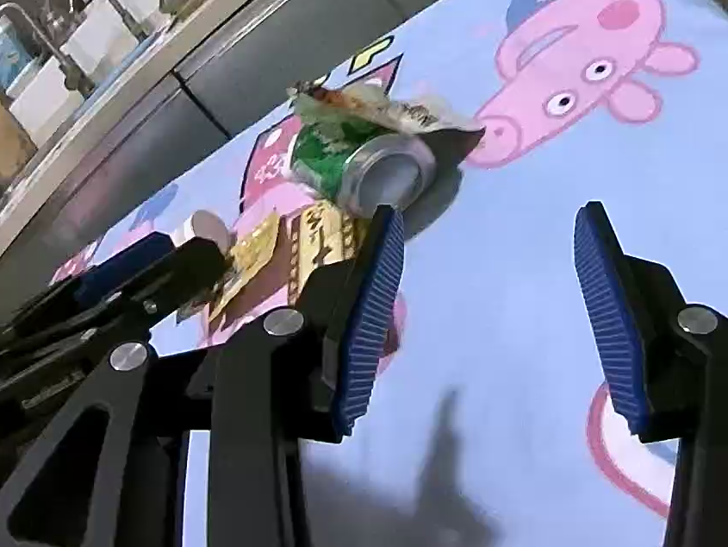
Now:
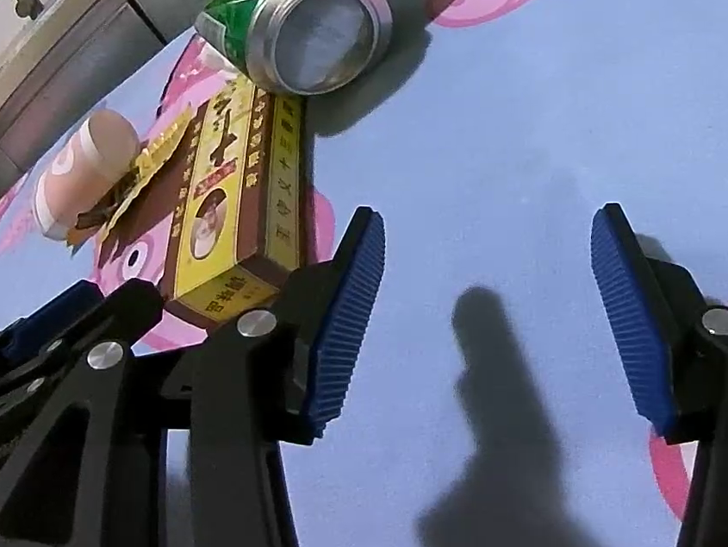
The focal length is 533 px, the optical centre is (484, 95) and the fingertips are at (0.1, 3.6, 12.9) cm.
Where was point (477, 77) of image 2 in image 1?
[496, 211]
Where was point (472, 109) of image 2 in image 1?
[492, 233]
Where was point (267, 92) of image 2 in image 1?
[351, 218]
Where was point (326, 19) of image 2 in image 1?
[393, 175]
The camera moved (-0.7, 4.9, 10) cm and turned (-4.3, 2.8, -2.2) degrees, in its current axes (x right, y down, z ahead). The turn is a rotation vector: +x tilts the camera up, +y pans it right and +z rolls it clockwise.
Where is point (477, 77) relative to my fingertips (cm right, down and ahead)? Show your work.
Same point in image 1: (496, 211)
Lens distortion: small
Without the rotation = (496, 211) rotated by (4.3, -2.8, 2.2) degrees = (466, 170)
Parallax in y = 170 - 77 = 93 px
Pixels from centre = 170 - 95 = 75 px
Depth = (focal length * move down - pixels from centre * move ahead) / parallax = (533 * 4.9 - 75 * 10) / 93 = (2611.7 - 750) / 93 = 1861.7 / 93 = 20.0 cm
Right of the camera = (x - centre x) * depth / focal length = (477 - 484) * 20.0 / 533 = -0.3 cm
Down from the camera = (y - centre y) * depth / focal length = (77 - 95) * 20.0 / 533 = -0.7 cm
Offset = (right, down, depth) - fingertips = (-0.3, -0.7, 20.0) - (0.1, 3.6, 12.9) = (-0.4, -4.3, 7.1) cm
Between the fingers? no
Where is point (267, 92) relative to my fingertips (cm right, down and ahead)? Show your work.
Same point in image 1: (351, 218)
Lens distortion: too large to triangulate
Depth by eye ~ 21.2 cm
Right of the camera ~ -9.2 cm
Down from the camera ~ -0.1 cm
Offset = (right, down, depth) - fingertips = (-9.2, -0.1, 21.2) - (0.1, 3.6, 12.9) = (-9.3, -3.7, 8.3) cm
Between the fingers? no
